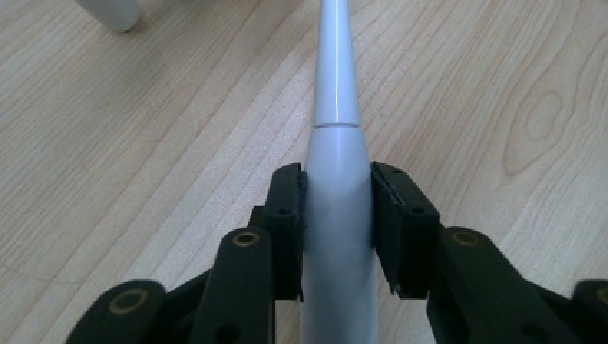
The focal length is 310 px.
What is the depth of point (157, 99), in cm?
13.1
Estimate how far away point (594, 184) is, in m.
0.132
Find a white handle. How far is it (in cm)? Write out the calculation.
Pixel: (334, 187)
Edge pixels: (307, 172), (370, 172)
Span in the image = 370 − 307 = 63 px
Real span ≈ 1.9 cm
Distance from the camera = focal length × real span / span in the image = 310 × 1.9 / 63 = 9.3 cm
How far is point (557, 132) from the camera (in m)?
0.135
